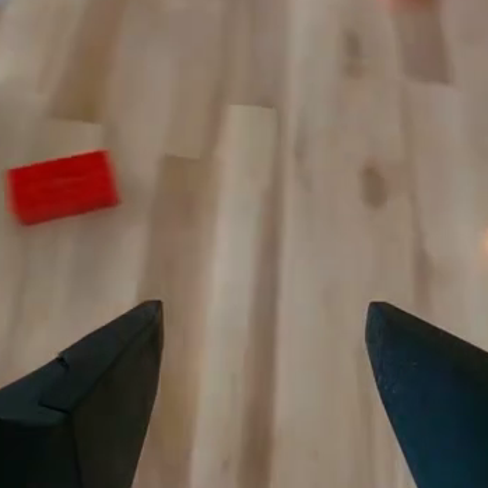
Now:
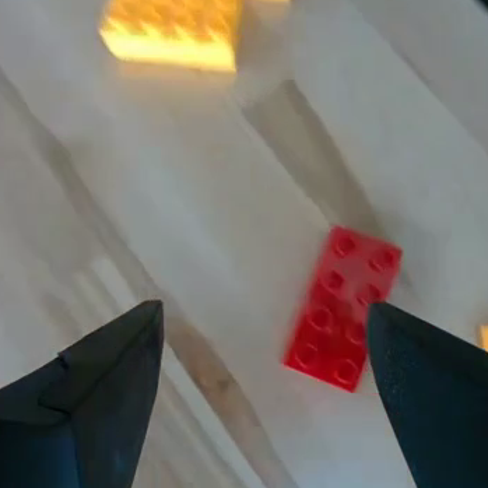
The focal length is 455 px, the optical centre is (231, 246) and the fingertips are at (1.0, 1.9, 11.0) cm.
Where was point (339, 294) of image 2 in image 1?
out of view
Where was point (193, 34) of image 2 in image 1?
out of view
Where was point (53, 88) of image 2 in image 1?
[443, 223]
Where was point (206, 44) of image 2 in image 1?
out of view
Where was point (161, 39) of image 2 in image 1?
out of view
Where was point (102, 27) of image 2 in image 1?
out of view
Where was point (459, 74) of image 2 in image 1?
out of view
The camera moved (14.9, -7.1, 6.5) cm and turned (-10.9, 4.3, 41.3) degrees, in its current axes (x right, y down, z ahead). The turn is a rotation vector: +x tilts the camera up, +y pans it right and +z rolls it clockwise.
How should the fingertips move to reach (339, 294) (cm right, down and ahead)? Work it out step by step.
Match in image 1: out of view, so can't triangulate
Depth ~ 19.3 cm
Right of the camera = (x - centre x) * depth / focal length = (339 - 231) * 19.3 / 455 = 4.6 cm
Down from the camera = (y - centre y) * depth / focal length = (294 - 246) * 19.3 / 455 = 2.0 cm
Offset = (right, down, depth) - fingertips = (4.6, 2.0, 19.3) - (1.0, 1.9, 11.0) = (3.6, 0.1, 8.3) cm
Between the fingers? no
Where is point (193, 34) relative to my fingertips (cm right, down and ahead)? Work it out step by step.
Match in image 1: out of view, so can't triangulate
Depth ~ 21.1 cm
Right of the camera = (x - centre x) * depth / focal length = (193 - 231) * 21.1 / 455 = -1.8 cm
Down from the camera = (y - centre y) * depth / focal length = (34 - 246) * 21.1 / 455 = -9.8 cm
Offset = (right, down, depth) - fingertips = (-1.8, -9.8, 21.1) - (1.0, 1.9, 11.0) = (-2.8, -11.7, 10.1) cm
Between the fingers? no
